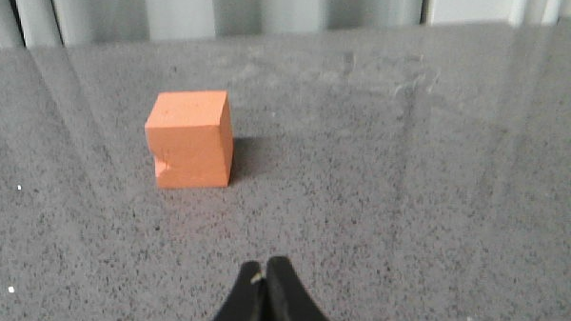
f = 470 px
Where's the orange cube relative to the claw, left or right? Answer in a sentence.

The side of the gripper that the orange cube is on is the left.

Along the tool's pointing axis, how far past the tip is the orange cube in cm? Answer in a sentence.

Measured along the approach axis, the fingertips are short of the orange cube by 25.1 cm.

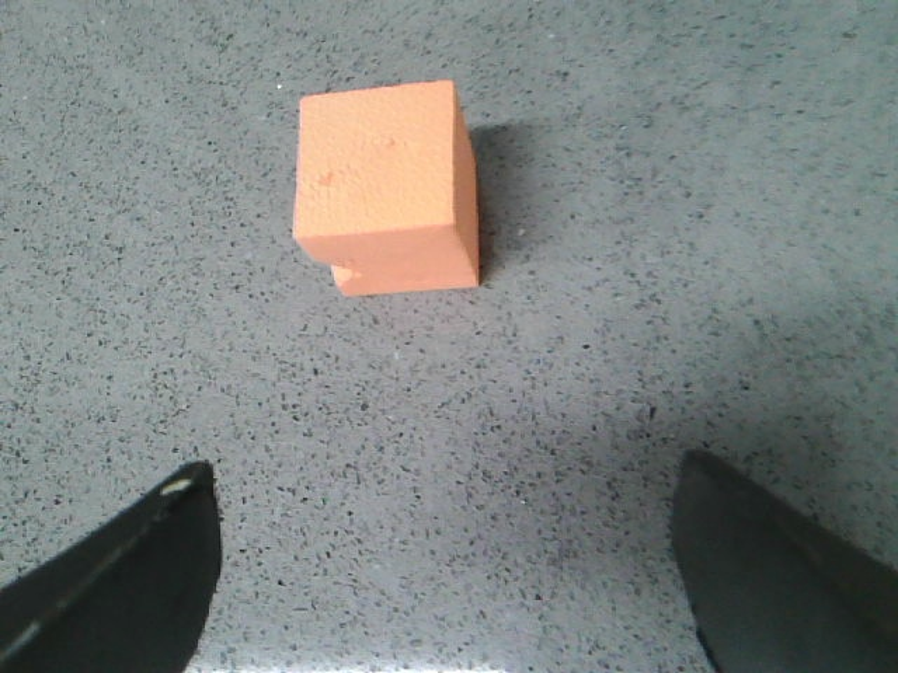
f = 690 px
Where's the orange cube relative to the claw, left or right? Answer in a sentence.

The side of the gripper that the orange cube is on is the left.

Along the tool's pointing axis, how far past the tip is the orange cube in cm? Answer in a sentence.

Measured along the approach axis, the fingertips are short of the orange cube by 14.3 cm.

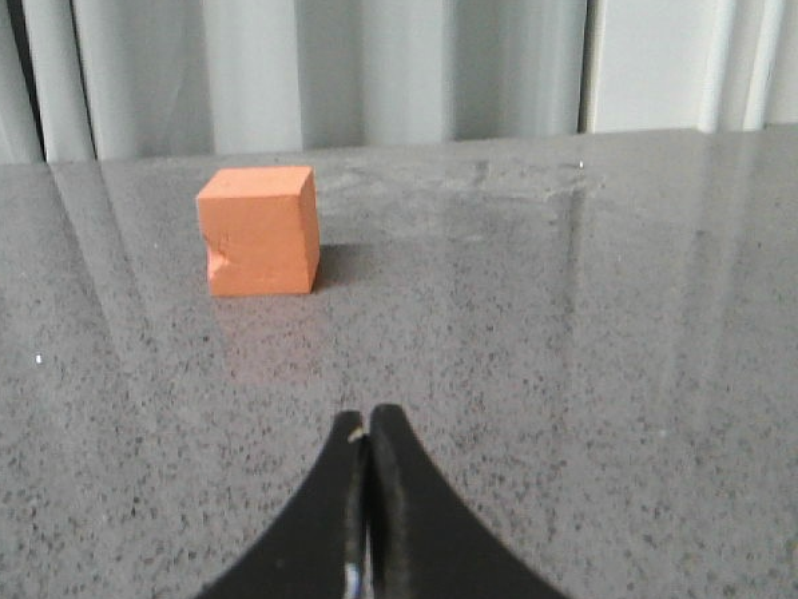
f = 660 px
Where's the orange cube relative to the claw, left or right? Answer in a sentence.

The side of the gripper that the orange cube is on is the left.

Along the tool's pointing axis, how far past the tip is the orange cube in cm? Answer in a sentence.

Measured along the approach axis, the fingertips are short of the orange cube by 26.2 cm.

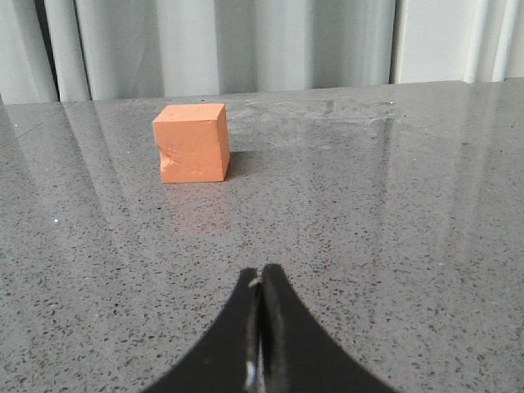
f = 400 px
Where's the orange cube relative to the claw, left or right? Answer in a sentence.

The side of the gripper that the orange cube is on is the left.

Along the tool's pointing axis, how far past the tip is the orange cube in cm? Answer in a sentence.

Measured along the approach axis, the fingertips are short of the orange cube by 26.3 cm.

